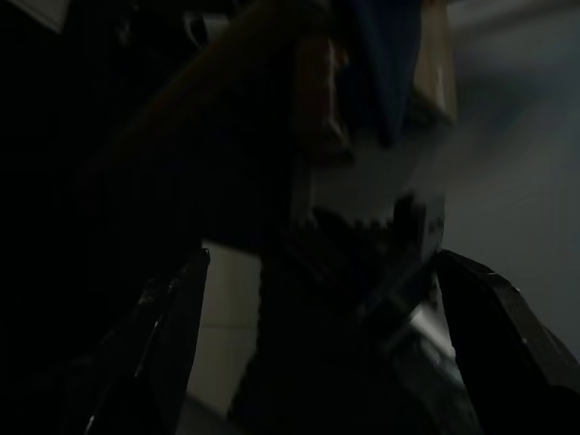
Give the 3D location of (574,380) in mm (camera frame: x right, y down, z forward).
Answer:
(48, 28, 63)

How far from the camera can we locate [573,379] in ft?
0.207

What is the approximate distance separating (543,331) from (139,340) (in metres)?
0.077

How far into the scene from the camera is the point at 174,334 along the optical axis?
0.078m

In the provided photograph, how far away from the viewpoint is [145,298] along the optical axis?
3.23 inches

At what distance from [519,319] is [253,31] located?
0.356m

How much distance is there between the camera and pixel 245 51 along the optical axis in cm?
38.4

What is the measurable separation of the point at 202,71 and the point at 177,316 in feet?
1.322

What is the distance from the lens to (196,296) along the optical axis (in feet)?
0.319

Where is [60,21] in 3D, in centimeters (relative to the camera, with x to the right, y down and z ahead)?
(-47.0, -40.1, 76.9)

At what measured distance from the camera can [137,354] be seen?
0.221 feet

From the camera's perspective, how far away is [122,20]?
2.753 ft

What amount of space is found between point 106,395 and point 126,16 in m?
0.973

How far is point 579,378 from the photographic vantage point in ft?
0.209

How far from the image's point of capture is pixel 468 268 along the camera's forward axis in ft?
0.298

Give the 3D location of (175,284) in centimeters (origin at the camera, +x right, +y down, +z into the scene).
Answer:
(-2.5, 1.5, 8.3)
